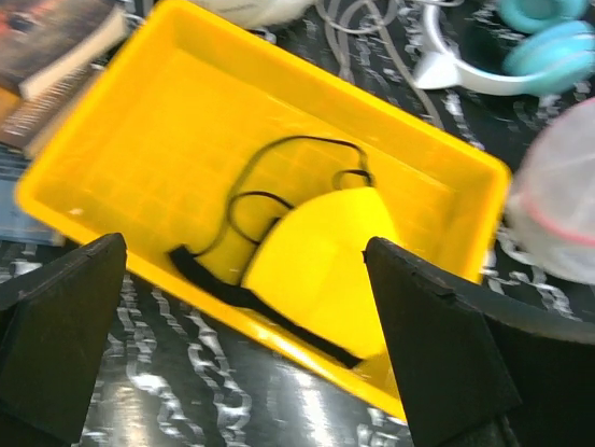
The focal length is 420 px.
### What is the distance between the camera and the yellow tray seen at x=144, y=162, in cm?
41.3 cm

### Tell me which way, left or right, the TCP should go for the yellow tray seen at x=144, y=162.
left

